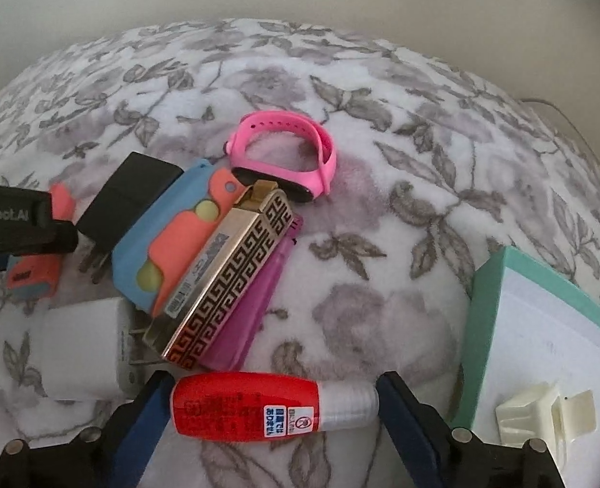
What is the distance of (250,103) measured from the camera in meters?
0.20

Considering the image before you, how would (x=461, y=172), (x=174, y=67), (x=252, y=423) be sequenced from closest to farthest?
(x=252, y=423) → (x=461, y=172) → (x=174, y=67)

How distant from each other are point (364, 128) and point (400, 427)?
0.591ft

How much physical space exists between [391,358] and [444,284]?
4.9cm

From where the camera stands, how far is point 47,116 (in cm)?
22.7

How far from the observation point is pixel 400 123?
0.652ft

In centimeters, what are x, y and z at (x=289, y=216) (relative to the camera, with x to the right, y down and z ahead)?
(-0.5, -1.2, 13.1)

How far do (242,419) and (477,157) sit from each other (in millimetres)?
224

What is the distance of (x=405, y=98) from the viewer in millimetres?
221

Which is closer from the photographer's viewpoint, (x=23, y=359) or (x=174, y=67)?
(x=23, y=359)

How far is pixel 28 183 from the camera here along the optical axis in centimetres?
16.9

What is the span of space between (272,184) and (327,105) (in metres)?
0.12

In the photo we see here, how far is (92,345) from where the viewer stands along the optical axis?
88mm

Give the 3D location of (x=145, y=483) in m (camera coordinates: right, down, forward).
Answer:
(-0.065, 0.099, 0.083)

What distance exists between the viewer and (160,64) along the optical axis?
256mm

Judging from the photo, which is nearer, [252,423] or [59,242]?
[252,423]

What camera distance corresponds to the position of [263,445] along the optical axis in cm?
9.8

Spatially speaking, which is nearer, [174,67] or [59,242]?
[59,242]

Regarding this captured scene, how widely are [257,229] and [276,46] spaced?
25.9 cm

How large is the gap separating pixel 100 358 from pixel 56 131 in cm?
21.9

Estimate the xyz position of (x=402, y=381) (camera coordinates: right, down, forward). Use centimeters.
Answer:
(3.8, 4.7, 9.4)

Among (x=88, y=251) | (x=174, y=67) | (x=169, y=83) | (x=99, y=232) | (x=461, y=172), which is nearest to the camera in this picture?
(x=99, y=232)

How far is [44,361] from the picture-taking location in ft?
0.27
